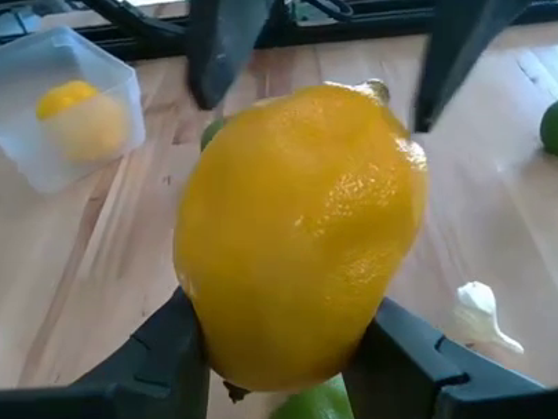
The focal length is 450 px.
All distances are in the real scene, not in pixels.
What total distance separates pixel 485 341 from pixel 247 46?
196mm

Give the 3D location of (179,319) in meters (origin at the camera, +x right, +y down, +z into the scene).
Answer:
(-0.018, 0.020, 0.079)

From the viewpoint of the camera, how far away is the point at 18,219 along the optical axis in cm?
34.8

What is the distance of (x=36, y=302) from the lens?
0.947ft

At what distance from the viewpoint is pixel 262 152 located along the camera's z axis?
0.078 m

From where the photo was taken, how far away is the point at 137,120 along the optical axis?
0.395 meters

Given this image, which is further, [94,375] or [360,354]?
[360,354]

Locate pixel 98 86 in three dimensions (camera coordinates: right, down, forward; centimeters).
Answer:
(-18.6, -12.7, 44.9)

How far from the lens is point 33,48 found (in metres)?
0.444

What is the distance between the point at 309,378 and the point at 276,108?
0.169ft

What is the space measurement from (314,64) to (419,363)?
0.465 metres

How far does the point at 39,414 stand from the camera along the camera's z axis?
32 millimetres

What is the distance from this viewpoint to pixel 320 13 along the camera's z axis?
20.66 inches

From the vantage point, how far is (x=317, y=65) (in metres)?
0.493

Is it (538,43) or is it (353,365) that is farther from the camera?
(538,43)

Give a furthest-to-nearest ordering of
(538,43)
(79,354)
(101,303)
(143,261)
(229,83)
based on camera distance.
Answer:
1. (538,43)
2. (143,261)
3. (101,303)
4. (79,354)
5. (229,83)

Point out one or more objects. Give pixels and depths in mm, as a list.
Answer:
- lemon (301, 255): 75 mm

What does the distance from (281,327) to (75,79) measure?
0.488 meters
